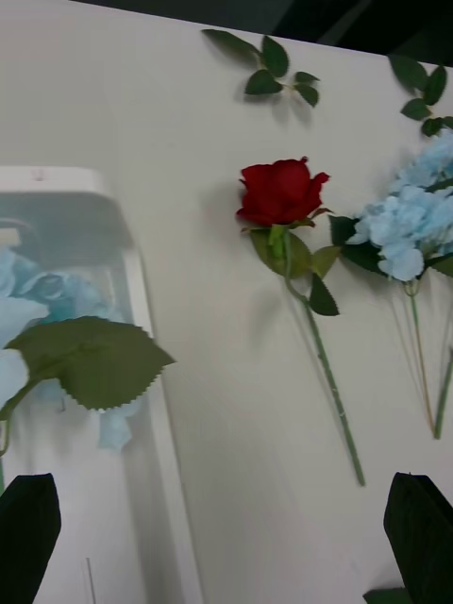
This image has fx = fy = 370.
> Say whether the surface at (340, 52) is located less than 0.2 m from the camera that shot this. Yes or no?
no
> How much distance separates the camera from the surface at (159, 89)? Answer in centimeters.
~36.7 cm
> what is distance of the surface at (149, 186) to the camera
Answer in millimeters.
~344 mm
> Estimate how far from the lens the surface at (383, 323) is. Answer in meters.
~0.433 m
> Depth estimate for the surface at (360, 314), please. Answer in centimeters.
~42.0 cm
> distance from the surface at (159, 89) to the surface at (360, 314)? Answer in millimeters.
~321 mm
